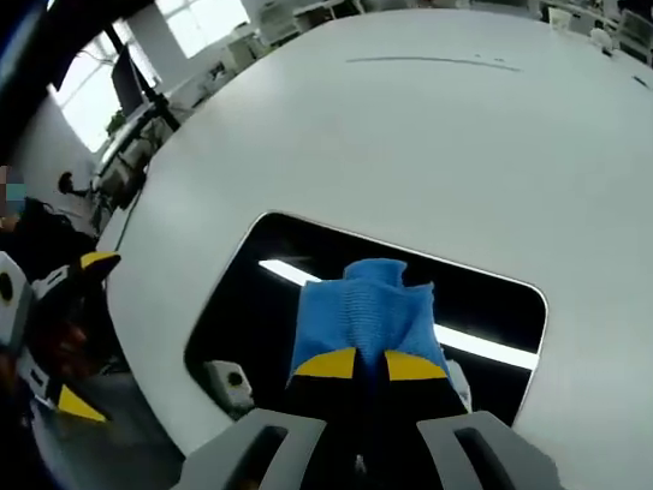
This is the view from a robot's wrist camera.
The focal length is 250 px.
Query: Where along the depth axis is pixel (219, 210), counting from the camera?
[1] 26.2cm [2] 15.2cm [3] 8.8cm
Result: 1
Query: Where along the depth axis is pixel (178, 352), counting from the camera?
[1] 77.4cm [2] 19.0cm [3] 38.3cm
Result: 2
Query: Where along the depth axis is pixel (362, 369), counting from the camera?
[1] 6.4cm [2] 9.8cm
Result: 2
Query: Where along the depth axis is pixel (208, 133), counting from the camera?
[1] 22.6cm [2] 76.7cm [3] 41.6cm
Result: 3
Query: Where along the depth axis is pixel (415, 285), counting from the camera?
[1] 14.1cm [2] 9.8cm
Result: 1
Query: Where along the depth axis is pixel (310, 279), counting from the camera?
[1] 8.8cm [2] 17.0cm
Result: 2
